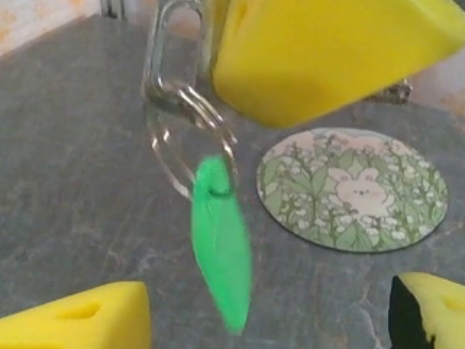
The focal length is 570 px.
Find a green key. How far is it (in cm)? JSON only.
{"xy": [220, 244], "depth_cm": 10.2}
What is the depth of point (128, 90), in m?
0.69
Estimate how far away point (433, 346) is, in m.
0.07
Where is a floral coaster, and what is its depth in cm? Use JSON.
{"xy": [349, 190], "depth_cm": 53.8}
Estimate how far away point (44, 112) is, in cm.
63.9
